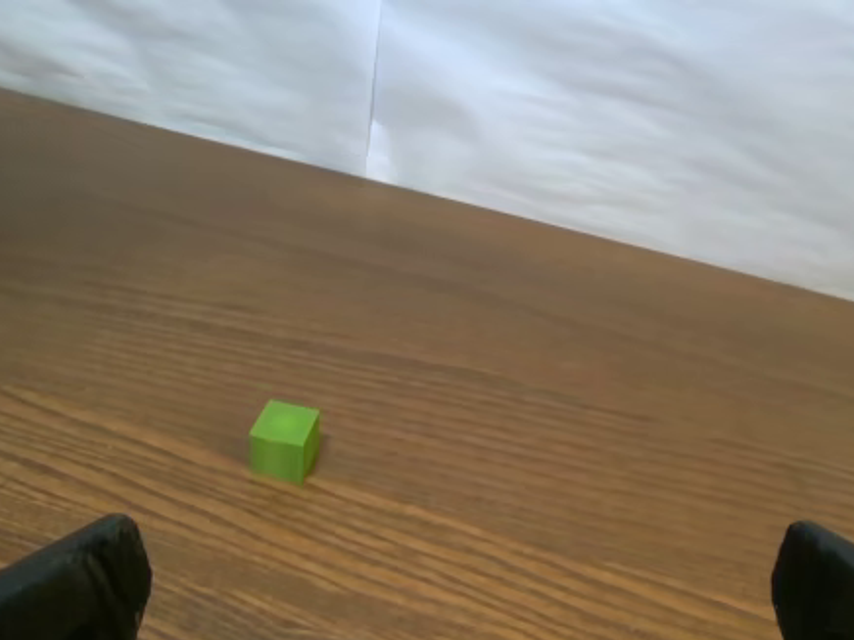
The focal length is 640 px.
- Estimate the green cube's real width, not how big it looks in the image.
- Something like 3.1 cm.
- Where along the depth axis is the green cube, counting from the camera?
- That's 31.5 cm.
